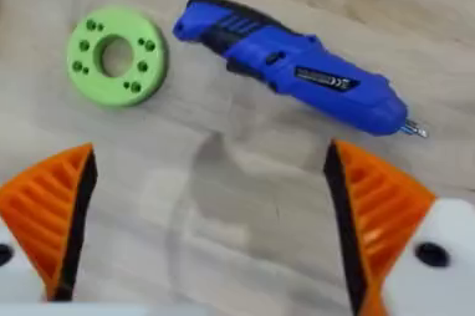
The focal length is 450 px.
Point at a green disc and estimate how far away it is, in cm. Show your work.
Pixel: (115, 23)
Edges: (115, 8), (115, 106)
Size in the image = 106 - 8 = 98 px
True size ~ 8.8 cm
Depth = focal length * true size / size in the image = 450 * 8.8 / 98 = 40.4 cm
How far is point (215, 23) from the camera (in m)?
0.377
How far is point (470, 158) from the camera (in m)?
0.389
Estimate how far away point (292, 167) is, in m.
0.408
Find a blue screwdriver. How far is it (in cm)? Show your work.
Pixel: (275, 55)
Edges: (182, 15), (407, 112)
Size in the image = sqrt((407 - 182)**2 + (112 - 15)**2) = 245 px
True size ~ 19.8 cm
Depth = focal length * true size / size in the image = 450 * 19.8 / 245 = 36.4 cm
